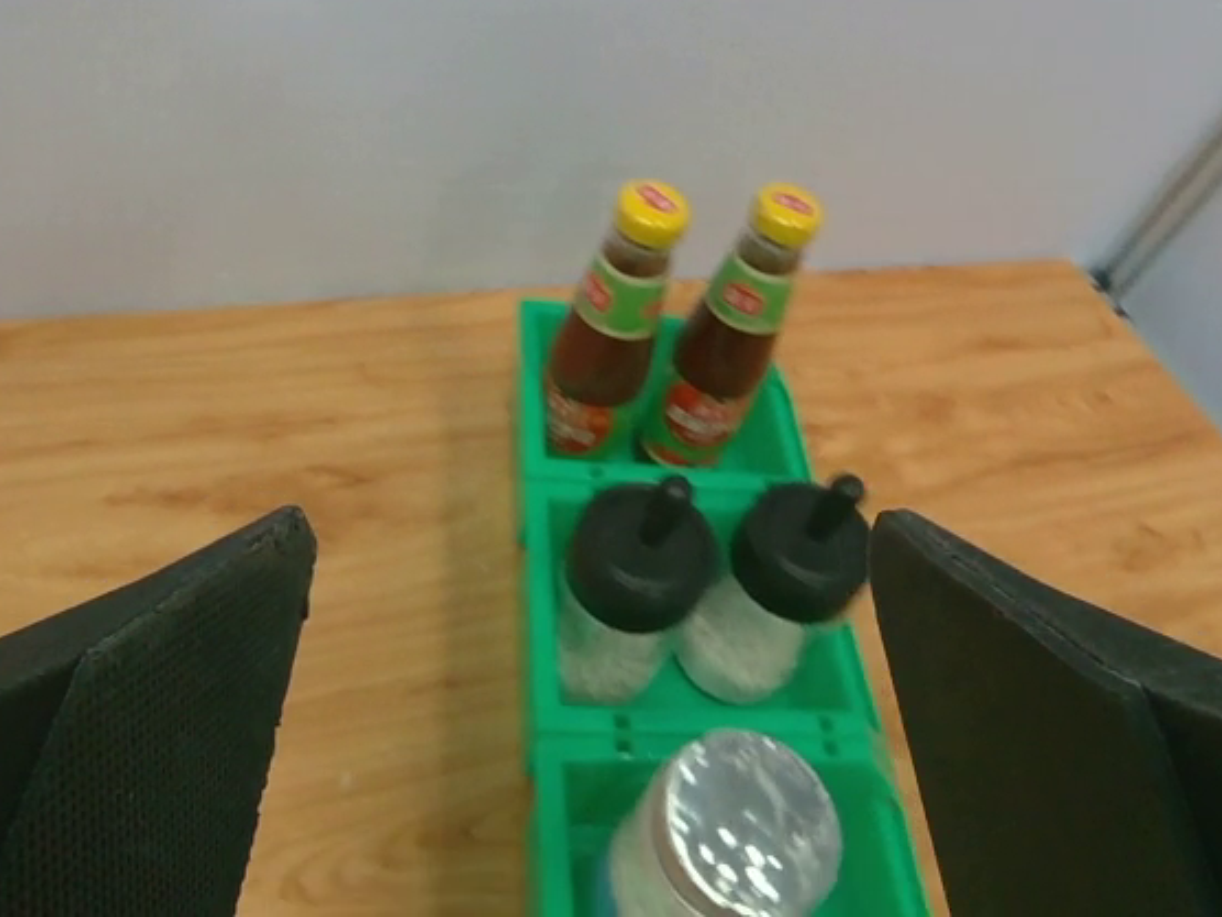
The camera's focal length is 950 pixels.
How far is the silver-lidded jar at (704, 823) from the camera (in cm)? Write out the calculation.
True span ≈ 6.7 cm
Edge pixels: (623, 823), (838, 823)
Span in pixels = 838 - 623 = 215 px
Distance from the camera = focal length × true span / span in pixels = 950 × 6.7 / 215 = 29.6 cm
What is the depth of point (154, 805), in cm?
9.1
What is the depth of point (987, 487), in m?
0.626
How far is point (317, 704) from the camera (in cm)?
42.9
